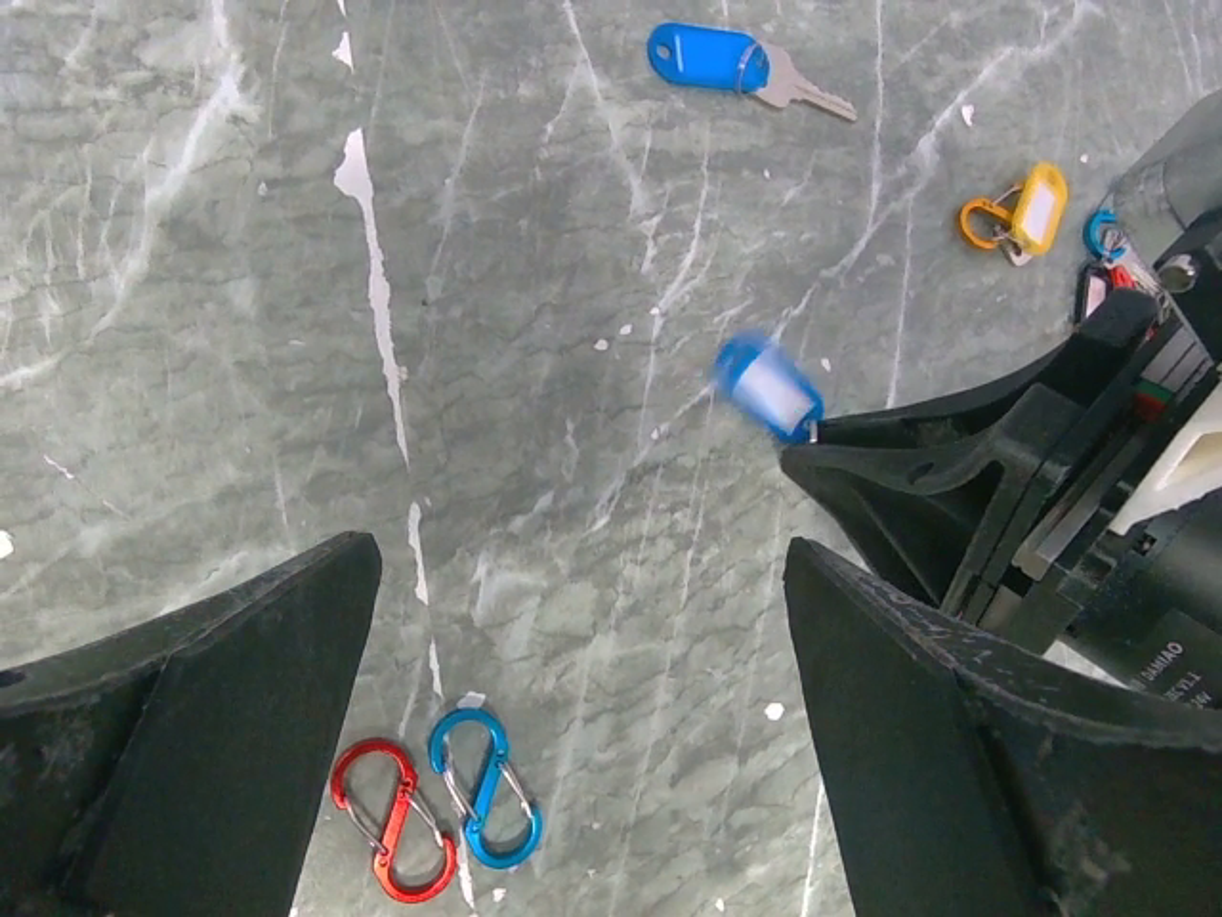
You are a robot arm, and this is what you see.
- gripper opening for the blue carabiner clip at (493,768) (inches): 0.8
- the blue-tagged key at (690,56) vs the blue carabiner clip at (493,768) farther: blue-tagged key
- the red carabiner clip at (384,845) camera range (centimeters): 21.2
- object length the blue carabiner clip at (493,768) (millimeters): 52
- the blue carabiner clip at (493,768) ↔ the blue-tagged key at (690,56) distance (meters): 0.248
